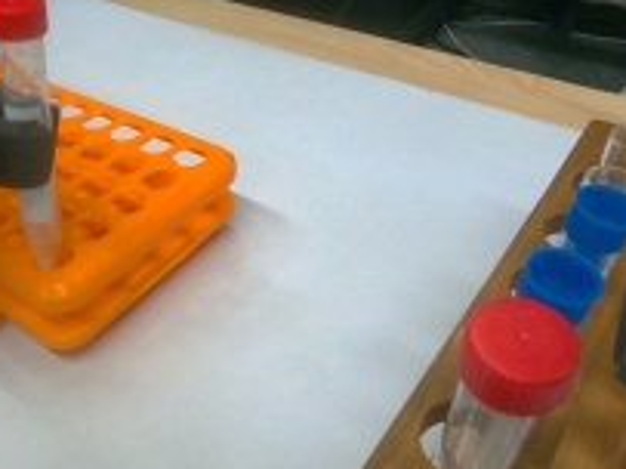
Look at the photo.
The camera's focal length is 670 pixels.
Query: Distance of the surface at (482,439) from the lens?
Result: 6 inches.
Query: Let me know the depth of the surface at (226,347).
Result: 12 inches.
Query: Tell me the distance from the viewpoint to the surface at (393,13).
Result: 67 inches.
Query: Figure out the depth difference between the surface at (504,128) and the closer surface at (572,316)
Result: 11 inches.
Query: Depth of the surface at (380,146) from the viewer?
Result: 17 inches.
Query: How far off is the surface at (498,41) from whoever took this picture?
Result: 76 inches.
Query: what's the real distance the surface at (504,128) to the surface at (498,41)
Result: 64 inches.
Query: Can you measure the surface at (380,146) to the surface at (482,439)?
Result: 11 inches.
